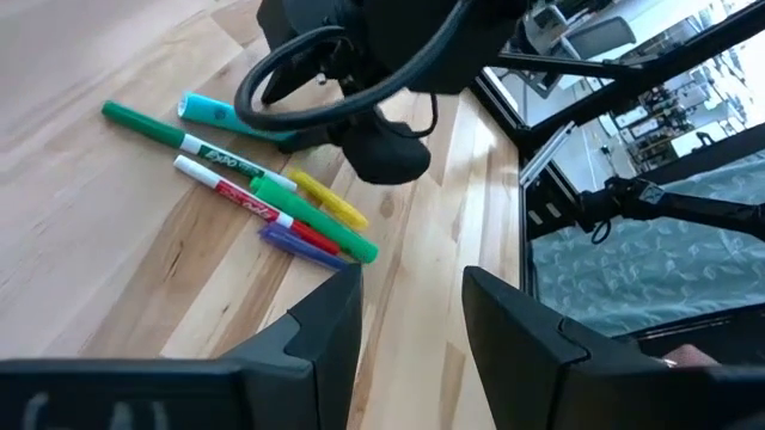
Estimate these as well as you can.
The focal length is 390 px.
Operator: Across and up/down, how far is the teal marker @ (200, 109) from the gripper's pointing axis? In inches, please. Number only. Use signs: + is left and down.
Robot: 5.6, -1.4
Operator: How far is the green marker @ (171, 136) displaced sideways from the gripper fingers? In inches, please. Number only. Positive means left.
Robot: 6.1
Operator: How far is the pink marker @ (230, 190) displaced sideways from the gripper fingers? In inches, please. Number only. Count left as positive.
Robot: 4.8
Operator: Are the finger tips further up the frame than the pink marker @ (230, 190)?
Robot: no
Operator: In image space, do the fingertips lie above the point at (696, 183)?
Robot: no
